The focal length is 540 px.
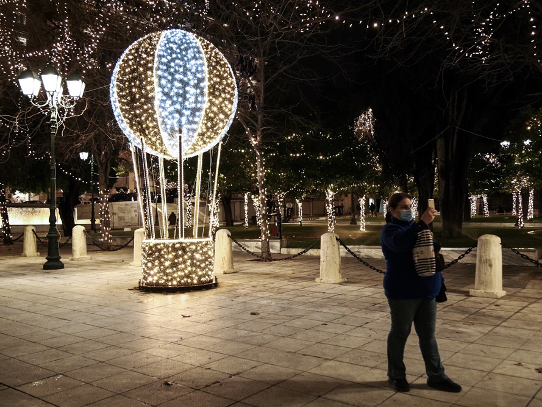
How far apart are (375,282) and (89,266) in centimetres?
843

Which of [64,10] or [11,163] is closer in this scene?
[64,10]

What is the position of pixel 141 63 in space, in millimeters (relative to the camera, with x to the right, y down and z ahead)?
(-2314, -2510, 9568)

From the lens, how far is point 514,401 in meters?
4.39

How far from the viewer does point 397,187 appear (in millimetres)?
39340

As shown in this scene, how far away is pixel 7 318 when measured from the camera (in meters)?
8.06

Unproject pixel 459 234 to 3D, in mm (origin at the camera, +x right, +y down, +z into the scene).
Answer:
(6968, 1128, 20051)

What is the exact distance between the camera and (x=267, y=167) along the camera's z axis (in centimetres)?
2336

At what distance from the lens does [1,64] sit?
19101 millimetres

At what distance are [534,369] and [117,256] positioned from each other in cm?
1515

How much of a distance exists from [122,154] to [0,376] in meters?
32.0

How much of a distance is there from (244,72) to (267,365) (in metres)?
11.1

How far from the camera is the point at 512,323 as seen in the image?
7.36 m

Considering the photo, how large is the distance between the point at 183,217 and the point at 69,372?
5.56 meters

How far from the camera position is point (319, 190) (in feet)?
88.4

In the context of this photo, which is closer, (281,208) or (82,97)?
(82,97)

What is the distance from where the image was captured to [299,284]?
444 inches

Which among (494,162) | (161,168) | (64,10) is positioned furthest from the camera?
(494,162)

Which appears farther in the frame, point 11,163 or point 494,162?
point 494,162

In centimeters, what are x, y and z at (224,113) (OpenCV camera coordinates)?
(-90, -172, 1023)

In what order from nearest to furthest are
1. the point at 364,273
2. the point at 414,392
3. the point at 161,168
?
the point at 414,392, the point at 161,168, the point at 364,273

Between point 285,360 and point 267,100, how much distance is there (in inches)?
721

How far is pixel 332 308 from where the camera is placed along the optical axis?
8524 mm
